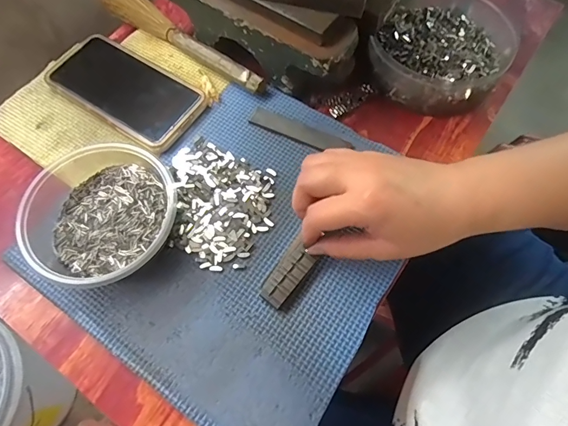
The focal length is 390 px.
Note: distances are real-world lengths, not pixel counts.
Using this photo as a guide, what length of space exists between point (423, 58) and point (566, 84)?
145.9 cm

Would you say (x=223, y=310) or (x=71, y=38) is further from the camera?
(x=71, y=38)

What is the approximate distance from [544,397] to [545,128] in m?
1.485

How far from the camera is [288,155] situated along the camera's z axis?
1.190ft

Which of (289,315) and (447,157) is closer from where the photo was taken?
(289,315)

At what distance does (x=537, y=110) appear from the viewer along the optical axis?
1376 millimetres

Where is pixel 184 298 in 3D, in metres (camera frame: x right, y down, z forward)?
(-0.078, 0.067, 0.308)

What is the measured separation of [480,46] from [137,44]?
36.2 centimetres

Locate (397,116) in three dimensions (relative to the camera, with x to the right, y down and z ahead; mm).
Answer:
(113, -97, 392)

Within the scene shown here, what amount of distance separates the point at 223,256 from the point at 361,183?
0.427ft

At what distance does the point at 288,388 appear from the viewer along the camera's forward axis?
0.916 feet

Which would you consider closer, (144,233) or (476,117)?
(144,233)

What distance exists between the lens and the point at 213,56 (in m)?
0.394

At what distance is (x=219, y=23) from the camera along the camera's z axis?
36.8cm

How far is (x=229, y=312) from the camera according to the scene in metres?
0.302

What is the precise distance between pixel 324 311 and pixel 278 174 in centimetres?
12.8

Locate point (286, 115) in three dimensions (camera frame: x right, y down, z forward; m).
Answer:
(0.002, -0.095, 0.382)

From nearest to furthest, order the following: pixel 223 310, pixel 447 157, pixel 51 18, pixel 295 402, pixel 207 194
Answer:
pixel 295 402, pixel 223 310, pixel 207 194, pixel 447 157, pixel 51 18

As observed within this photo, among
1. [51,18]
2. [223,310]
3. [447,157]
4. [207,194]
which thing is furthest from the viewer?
[51,18]

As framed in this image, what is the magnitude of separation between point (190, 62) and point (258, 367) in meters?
0.309

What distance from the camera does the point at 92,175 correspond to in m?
0.331

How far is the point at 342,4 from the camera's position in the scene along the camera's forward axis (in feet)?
1.045

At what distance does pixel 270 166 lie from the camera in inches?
14.04
